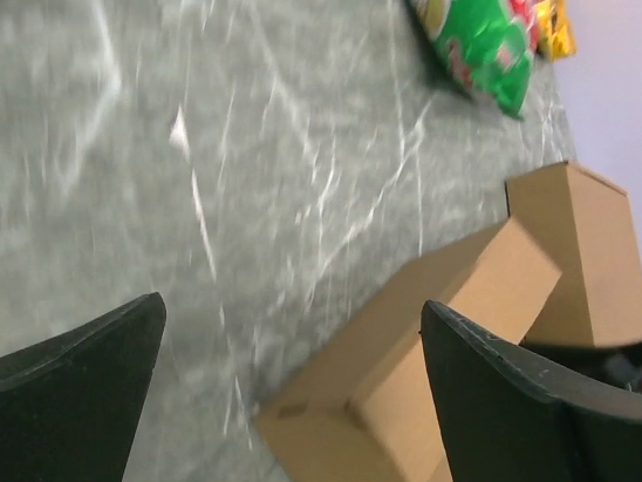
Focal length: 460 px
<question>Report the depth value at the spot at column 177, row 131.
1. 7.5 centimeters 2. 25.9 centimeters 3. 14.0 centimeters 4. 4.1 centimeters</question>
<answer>2</answer>
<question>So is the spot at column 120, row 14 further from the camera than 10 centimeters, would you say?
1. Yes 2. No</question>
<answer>1</answer>
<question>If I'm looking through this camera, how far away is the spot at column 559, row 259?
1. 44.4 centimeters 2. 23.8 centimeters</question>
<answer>1</answer>
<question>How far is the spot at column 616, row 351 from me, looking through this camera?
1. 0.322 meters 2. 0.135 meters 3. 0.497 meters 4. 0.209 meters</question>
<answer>1</answer>
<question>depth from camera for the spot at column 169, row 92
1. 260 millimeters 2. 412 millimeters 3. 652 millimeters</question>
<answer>1</answer>
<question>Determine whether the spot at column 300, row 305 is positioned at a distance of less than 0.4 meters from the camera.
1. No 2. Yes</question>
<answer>2</answer>
